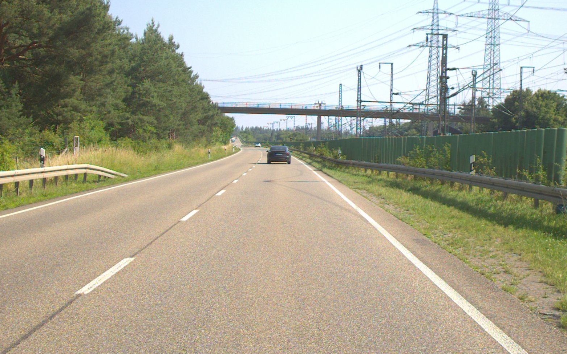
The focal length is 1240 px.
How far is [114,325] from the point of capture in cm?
1037

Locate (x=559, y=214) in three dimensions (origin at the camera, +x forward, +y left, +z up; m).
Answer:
(25.49, -5.67, -0.77)

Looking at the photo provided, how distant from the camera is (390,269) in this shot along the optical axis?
15.2 metres

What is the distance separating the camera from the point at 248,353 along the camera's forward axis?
29.8 feet

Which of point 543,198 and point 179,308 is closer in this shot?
point 179,308

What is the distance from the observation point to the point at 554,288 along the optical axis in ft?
45.1

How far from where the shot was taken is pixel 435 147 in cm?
4827

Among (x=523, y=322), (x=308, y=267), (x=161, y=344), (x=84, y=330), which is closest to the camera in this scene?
(x=161, y=344)

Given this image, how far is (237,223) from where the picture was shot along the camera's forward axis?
925 inches

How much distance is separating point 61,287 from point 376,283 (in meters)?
3.40

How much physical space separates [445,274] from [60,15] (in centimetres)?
5635

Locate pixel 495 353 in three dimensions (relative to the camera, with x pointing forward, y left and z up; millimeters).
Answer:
(9143, -1556, -1285)

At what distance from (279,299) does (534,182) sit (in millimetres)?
18795

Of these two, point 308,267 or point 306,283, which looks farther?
point 308,267

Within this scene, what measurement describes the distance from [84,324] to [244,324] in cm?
134

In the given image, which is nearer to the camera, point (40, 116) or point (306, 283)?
point (306, 283)

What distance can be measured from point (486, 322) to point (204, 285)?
367cm

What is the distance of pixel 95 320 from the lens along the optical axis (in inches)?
418

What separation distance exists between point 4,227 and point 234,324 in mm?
12353

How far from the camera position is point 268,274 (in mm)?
14486

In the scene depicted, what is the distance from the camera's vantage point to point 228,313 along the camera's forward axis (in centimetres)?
1121

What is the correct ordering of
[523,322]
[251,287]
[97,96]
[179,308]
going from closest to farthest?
[523,322] → [179,308] → [251,287] → [97,96]

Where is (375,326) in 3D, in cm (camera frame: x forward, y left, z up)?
(1041, -77, -124)
